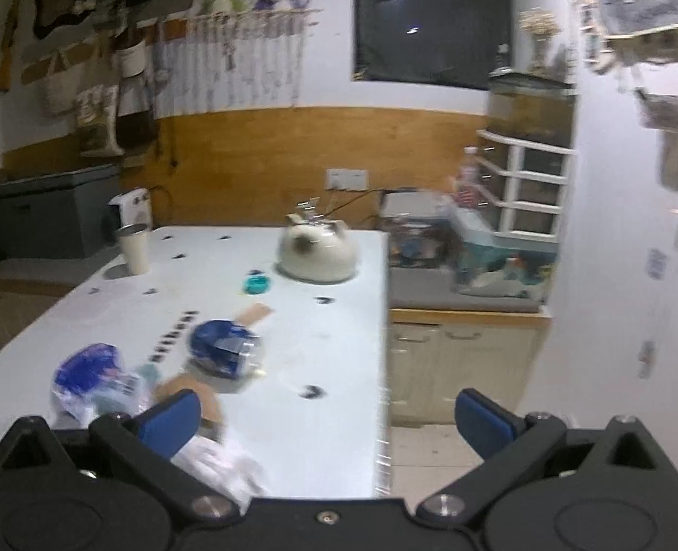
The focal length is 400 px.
greater camera distance (pixel (515, 391), pixel (367, 204)) - Pixel (367, 204).
far object pixel (641, 289) vs pixel (589, 108) - Pixel (589, 108).
depth of pixel (509, 271) - 117.7 centimeters.
pixel (157, 185) camera range - 174.0 centimeters.
pixel (315, 229) camera range - 80.8 centimeters.
